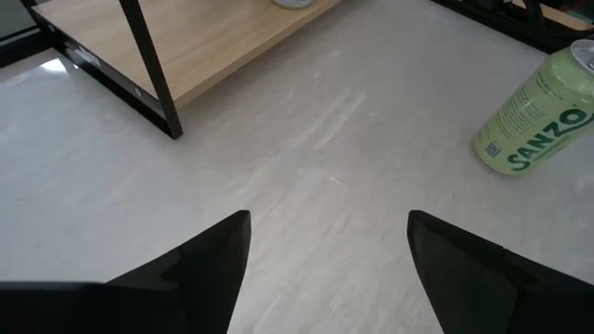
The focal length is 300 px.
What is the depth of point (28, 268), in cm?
21.1
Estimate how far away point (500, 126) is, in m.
0.283
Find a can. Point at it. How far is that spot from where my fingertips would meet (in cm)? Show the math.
Where the fingertips would meet: pixel (327, 222), depth ≈ 11.0 cm
Can: pixel (545, 115), depth ≈ 24.5 cm
Forward = object depth - fingertip depth = 24.5 - 11.0 = 13.5 cm
Right of the fingertips ≈ 19.2 cm
Down from the fingertips ≈ -6.4 cm
Total distance = √(forward² + right² + down²) = √(13.5² + 19.2² + (-6.4)²) = 24.3 cm
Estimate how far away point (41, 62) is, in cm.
31.5
